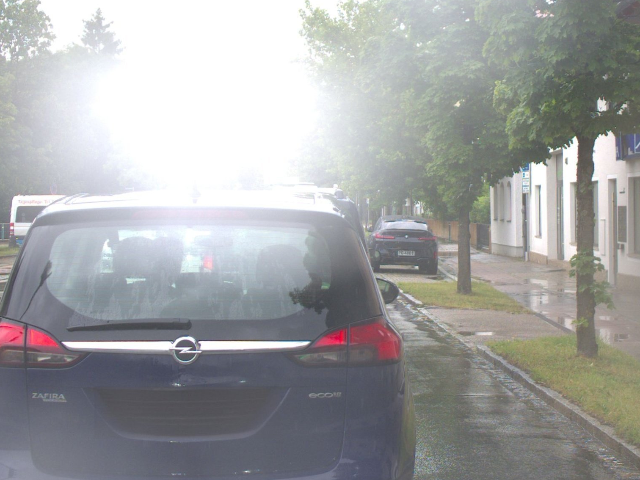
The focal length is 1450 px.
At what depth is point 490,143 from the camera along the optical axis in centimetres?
2615

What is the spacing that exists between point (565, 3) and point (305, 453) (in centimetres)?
830

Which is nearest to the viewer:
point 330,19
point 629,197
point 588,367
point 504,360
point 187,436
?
point 187,436

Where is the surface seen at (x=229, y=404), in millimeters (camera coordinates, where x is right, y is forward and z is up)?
(-334, 5335, -602)

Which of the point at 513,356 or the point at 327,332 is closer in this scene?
the point at 327,332

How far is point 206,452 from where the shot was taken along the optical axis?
5275mm

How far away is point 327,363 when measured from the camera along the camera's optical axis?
5.39m

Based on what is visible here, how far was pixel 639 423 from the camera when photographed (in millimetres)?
10112

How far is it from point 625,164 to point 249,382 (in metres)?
27.6

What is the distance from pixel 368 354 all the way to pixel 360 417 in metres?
0.26

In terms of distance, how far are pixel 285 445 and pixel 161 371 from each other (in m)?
0.52

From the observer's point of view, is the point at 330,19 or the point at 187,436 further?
the point at 330,19

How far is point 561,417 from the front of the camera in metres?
11.5

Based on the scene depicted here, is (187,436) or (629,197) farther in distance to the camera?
(629,197)

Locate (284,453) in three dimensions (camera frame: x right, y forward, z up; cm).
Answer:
(-13, 535, -78)

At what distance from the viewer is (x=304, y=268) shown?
546cm

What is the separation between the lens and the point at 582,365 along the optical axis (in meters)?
14.0

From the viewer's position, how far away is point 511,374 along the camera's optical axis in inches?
584

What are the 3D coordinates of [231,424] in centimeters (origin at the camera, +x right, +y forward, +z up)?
(-32, 528, -67)

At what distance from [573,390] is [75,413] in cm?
756

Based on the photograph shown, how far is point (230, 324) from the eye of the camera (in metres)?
5.34

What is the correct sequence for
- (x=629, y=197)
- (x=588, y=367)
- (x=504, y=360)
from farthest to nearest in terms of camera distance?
(x=629, y=197)
(x=504, y=360)
(x=588, y=367)

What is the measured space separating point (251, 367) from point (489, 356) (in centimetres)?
1153
